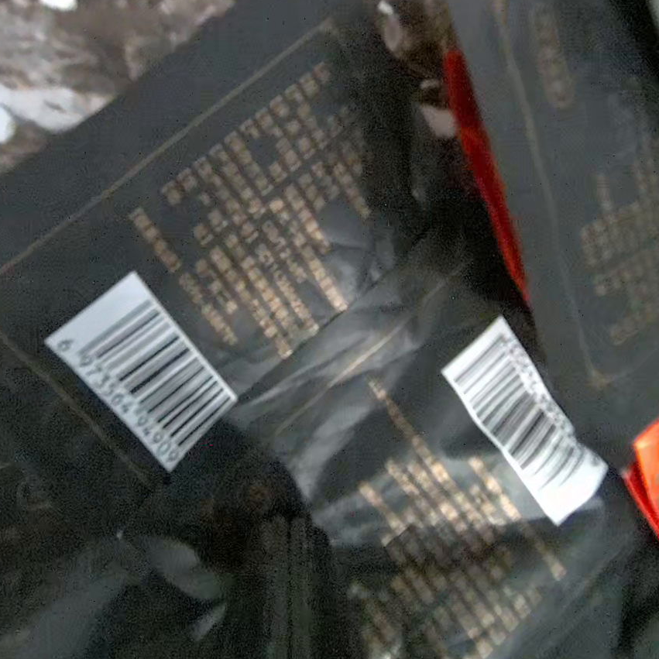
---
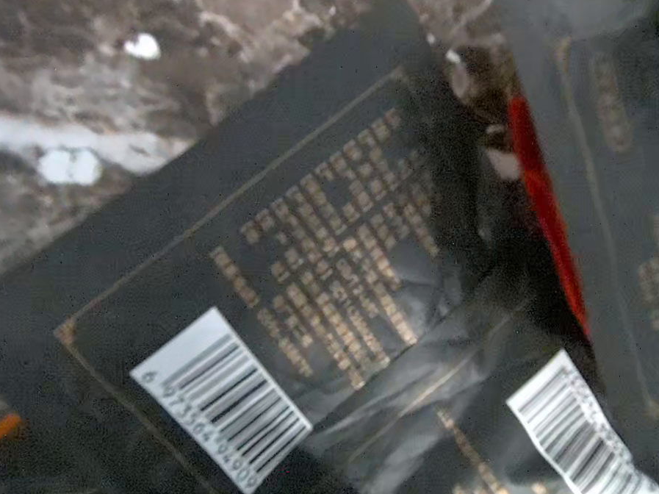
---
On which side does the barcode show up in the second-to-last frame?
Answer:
left
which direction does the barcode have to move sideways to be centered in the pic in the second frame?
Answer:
right
